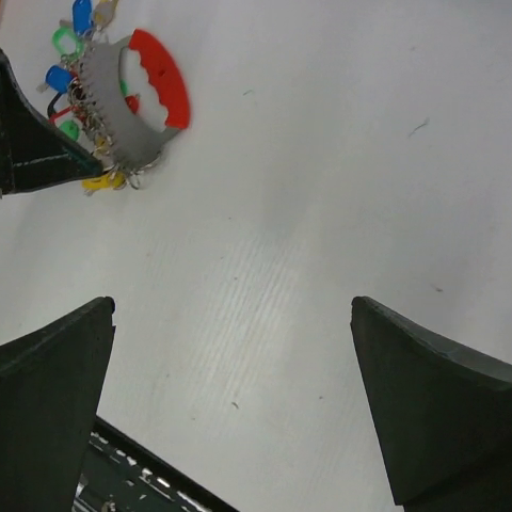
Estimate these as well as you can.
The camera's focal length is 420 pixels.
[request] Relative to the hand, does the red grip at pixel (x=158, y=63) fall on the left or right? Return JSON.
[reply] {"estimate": "left"}
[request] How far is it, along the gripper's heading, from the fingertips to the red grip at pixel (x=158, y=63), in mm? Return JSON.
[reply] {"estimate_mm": 287}
